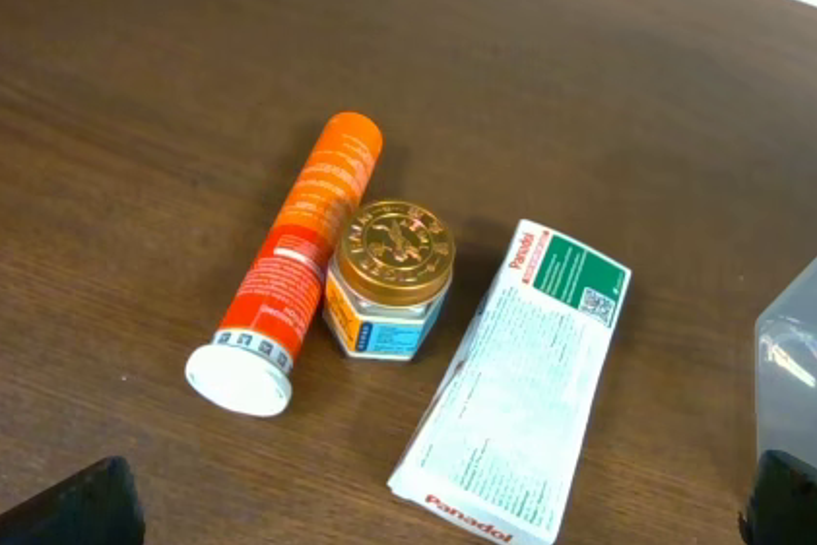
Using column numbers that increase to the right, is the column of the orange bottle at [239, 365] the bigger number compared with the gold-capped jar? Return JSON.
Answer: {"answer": "no"}
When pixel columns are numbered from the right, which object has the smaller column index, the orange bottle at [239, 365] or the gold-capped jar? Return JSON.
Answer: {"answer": "the gold-capped jar"}
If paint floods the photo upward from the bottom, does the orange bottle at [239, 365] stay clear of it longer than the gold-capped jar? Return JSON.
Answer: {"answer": "no"}
